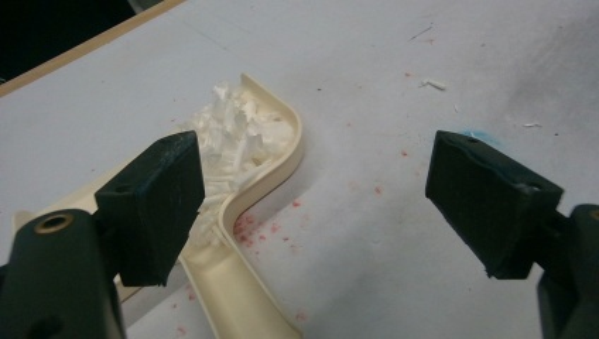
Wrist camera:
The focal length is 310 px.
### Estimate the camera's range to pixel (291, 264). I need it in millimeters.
about 151 millimeters

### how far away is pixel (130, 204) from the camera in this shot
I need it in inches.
about 2.7 inches

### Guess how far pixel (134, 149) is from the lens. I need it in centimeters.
about 23.0 centimeters

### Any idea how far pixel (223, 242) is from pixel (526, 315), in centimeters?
about 13.3 centimeters

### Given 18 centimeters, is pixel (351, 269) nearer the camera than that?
yes

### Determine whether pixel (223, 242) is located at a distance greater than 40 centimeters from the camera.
no

